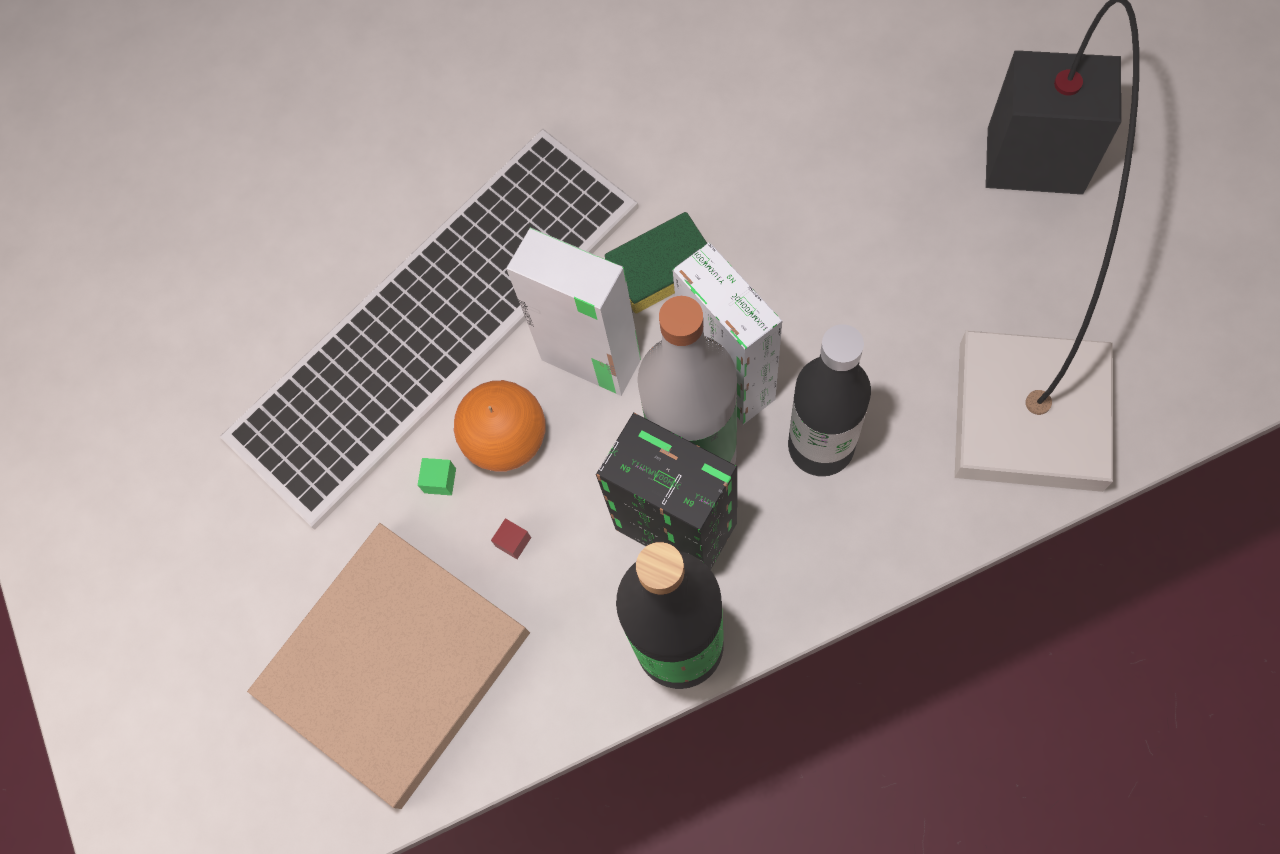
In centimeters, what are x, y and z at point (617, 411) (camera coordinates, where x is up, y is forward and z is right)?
(1.4, 112.6, -2.1)

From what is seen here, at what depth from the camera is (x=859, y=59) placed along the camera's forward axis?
1.234 meters

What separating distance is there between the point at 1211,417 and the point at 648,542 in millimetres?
512

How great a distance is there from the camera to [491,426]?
3.450 feet

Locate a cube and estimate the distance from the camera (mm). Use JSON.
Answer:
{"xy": [511, 538], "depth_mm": 1069}

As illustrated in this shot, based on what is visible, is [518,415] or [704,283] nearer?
[704,283]

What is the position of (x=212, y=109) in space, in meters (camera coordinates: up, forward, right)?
(0.331, 1.271, -0.445)

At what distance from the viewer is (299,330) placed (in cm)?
117.8

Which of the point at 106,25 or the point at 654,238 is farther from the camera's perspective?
the point at 106,25

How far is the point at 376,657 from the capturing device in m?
1.038

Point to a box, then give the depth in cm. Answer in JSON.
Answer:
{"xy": [389, 665], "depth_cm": 103.5}

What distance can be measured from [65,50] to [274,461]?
0.554 meters

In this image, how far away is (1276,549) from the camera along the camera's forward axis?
1.651 metres

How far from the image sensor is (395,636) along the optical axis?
104.3 centimetres

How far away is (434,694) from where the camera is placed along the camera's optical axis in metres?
1.024

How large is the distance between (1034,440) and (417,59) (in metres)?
0.729

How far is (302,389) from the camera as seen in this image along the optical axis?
1142 millimetres

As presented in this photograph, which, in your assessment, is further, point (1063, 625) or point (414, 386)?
point (1063, 625)

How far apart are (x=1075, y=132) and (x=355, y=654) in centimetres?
77.2
